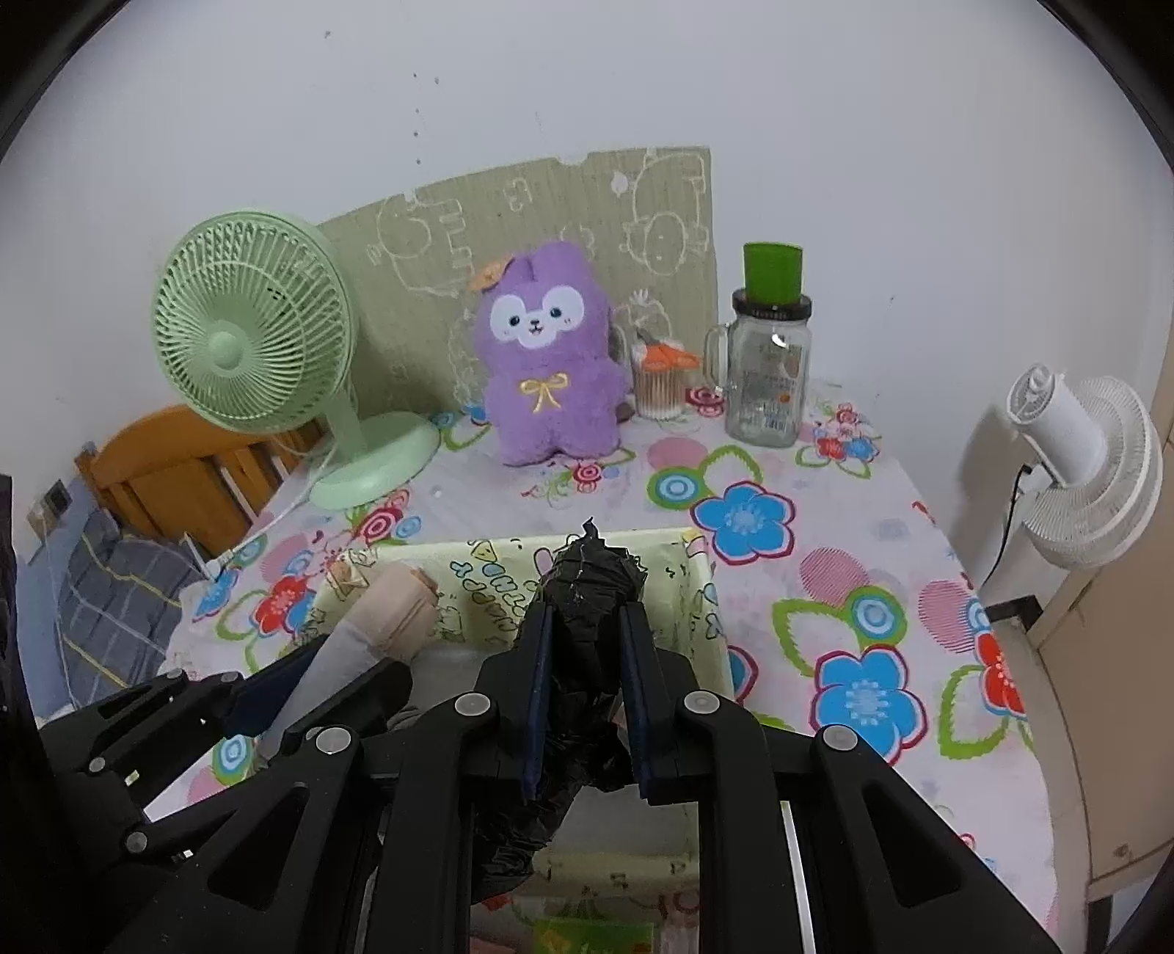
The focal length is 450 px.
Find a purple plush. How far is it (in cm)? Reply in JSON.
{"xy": [556, 389], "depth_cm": 39.2}
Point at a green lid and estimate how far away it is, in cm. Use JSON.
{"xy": [772, 266], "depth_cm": 30.6}
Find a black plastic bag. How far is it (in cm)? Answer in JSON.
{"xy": [593, 577], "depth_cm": 12.1}
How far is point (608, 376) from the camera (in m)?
0.406
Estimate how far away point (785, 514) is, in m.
0.333
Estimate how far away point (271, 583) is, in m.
0.354
